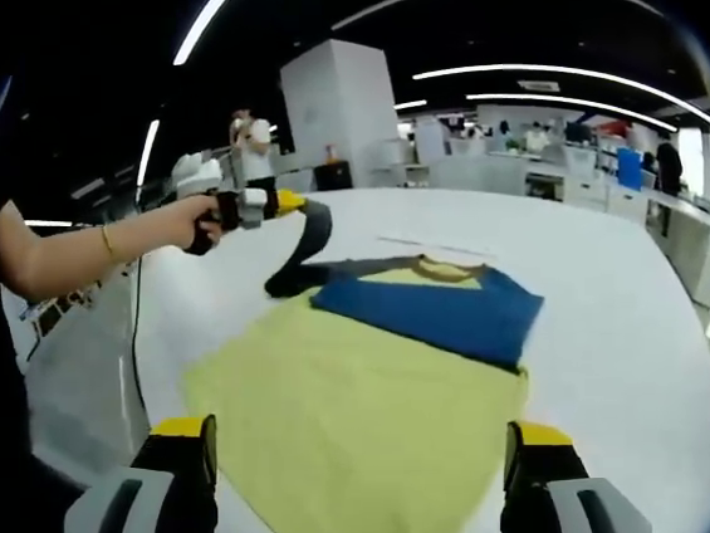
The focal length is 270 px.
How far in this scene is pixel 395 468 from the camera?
0.521 feet

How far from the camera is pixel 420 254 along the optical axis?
1.617 ft

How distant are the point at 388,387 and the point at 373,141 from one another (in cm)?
324.0

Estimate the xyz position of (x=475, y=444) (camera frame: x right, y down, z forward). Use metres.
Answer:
(0.095, 0.135, 0.158)

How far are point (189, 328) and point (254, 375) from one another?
0.760 ft

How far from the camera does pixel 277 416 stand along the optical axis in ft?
0.732

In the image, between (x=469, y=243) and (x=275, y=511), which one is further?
(x=469, y=243)

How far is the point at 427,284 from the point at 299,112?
11.518 feet

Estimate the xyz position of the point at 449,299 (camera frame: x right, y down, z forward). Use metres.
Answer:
(0.126, 0.043, 0.339)

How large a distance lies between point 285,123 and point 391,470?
398.4 cm

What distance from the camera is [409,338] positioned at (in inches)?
11.51

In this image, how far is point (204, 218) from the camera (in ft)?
0.974

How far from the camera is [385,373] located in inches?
9.76

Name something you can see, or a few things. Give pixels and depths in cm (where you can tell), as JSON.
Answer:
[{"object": "yellow garment", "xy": [353, 404], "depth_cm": 22.3}, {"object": "standing person", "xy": [251, 145]}, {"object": "blue sleeve", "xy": [435, 312], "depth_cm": 32.0}, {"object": "white table", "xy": [620, 313]}, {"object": "thin white strip", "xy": [422, 245], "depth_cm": 53.6}]

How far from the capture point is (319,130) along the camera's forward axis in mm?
2999

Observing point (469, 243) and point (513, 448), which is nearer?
point (513, 448)

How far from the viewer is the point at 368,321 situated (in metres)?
0.330

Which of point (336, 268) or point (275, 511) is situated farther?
point (336, 268)
